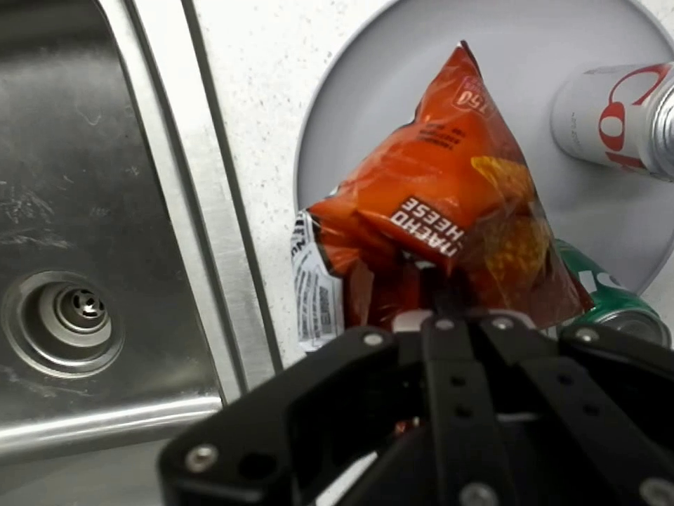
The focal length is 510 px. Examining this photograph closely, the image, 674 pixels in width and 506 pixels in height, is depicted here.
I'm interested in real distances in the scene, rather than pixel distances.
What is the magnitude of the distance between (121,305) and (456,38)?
37.3 cm

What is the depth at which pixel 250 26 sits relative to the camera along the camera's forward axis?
0.313 metres

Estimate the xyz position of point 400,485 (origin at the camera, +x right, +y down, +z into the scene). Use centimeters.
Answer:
(1.0, 3.7, 8.2)

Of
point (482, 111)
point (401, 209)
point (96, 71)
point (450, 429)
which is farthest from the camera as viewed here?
point (96, 71)

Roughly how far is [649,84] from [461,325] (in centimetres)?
19.1

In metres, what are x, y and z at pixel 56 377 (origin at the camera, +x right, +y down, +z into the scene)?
(-0.281, 0.124, 0.523)

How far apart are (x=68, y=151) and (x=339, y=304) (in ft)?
1.248

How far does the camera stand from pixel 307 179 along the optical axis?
1.093 ft

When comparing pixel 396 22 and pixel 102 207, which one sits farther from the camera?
pixel 102 207

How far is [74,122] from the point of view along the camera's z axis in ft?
1.417

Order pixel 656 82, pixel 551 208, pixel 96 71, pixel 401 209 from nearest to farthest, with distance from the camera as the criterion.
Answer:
1. pixel 401 209
2. pixel 656 82
3. pixel 551 208
4. pixel 96 71

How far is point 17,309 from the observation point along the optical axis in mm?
498

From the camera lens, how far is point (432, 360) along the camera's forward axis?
107 millimetres

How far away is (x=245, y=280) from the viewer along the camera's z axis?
0.358 meters

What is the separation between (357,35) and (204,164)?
0.125m

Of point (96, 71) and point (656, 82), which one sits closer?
point (656, 82)

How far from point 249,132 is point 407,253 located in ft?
0.691

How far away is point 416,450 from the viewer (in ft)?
0.293

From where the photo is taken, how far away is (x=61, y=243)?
470 millimetres

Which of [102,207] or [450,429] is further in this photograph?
[102,207]

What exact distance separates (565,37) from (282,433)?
0.315 m

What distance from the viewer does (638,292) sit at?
35.9 cm

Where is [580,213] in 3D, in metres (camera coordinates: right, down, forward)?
(0.167, -0.027, 0.349)
